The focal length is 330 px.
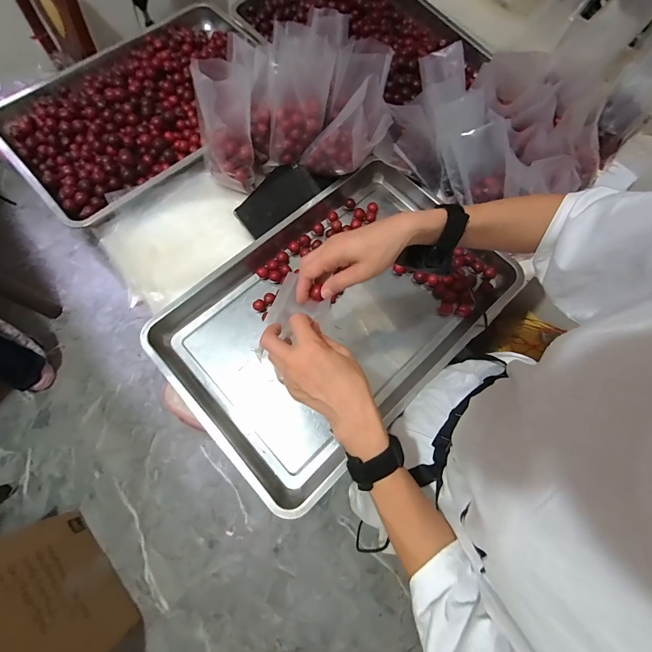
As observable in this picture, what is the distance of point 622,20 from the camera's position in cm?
66.6

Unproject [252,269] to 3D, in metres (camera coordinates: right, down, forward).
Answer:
(-0.140, -0.110, 0.645)

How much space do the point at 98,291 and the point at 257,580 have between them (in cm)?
144.6

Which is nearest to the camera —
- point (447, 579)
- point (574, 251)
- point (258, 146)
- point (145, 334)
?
point (447, 579)

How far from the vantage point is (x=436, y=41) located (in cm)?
78.8

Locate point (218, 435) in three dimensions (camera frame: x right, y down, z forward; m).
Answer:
(-0.165, 0.168, 0.523)

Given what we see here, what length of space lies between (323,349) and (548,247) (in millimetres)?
306

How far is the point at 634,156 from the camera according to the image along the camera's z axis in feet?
2.46

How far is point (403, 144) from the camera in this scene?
23.99 inches

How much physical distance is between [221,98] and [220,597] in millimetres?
1511

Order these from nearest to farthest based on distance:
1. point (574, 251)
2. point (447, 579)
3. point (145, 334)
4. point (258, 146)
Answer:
1. point (447, 579)
2. point (574, 251)
3. point (145, 334)
4. point (258, 146)

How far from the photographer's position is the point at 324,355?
0.33 m

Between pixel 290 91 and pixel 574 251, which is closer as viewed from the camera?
pixel 574 251

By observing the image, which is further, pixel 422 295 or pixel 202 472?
pixel 202 472

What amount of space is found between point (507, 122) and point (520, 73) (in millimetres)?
131

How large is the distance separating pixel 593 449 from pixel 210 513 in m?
1.48

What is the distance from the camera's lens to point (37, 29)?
129.1 centimetres

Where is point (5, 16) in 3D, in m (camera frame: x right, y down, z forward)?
(-1.358, -1.316, 1.416)

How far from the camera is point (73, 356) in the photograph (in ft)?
4.79

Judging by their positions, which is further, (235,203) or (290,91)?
(235,203)

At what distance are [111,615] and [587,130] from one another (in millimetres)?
1825

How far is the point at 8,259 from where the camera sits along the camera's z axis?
1.41 meters

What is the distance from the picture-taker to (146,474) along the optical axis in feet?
4.43
